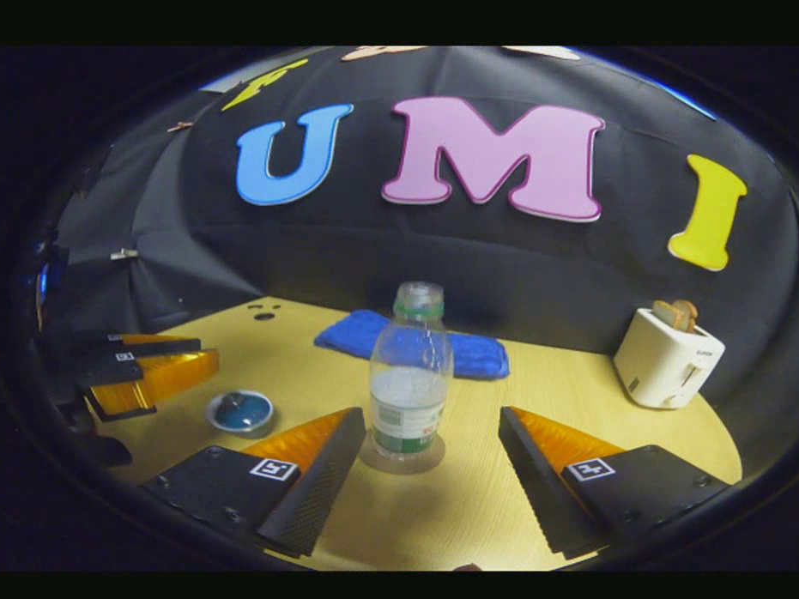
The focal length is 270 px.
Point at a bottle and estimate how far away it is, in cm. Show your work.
Location: (410, 357)
Edge pixels: (370, 374), (451, 380)
Span in pixels = √((451 − 370)² + (380 − 374)²) = 81 px
Physical span ≈ 6.0 cm
Depth = focal length × physical span ÷ span in pixels = 270 × 6.0 ÷ 81 = 20.0 cm
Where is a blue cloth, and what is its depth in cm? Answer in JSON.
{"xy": [349, 337], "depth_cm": 49.9}
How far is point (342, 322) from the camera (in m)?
0.547
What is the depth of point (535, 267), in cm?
50.3
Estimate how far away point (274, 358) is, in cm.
43.6
